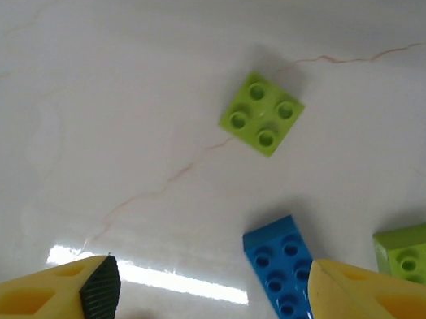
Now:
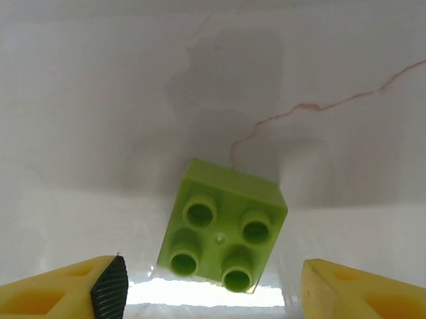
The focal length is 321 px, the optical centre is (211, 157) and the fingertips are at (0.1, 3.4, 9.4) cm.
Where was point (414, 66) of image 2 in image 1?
[393, 50]
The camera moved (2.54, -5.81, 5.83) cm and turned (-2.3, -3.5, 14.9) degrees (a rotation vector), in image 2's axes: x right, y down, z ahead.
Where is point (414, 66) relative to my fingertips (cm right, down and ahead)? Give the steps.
In image 1: (393, 50)
Lens distortion: small
Without the rotation = (393, 50) rotated by (2.3, 3.5, -14.9) degrees = (385, -17)
Parallax in y = -17 - 66 = -83 px
Pixels from centre = -17 - 157 = -174 px
Depth = (focal length × move down - pixels from centre × move ahead) / parallax = (321 × (-5.81) - (-174) × 5.83) / (-83) = (-1865.01 - (-1014.42)) / (-83) = -850.59 / (-83) = 10.2 cm
Right of the camera = (x - centre x) × depth / focal length = (414 - 211) × 10.2 / 321 = 6.5 cm
Down from the camera = (y - centre y) × depth / focal length = (66 - 157) × 10.2 / 321 = -2.9 cm
From the fingertips = (right, down, depth) - fingertips = (6.5, -2.9, 10.2) - (0.1, 3.4, 9.4) = (6.4, -6.3, 0.8) cm
Between the fingers? no
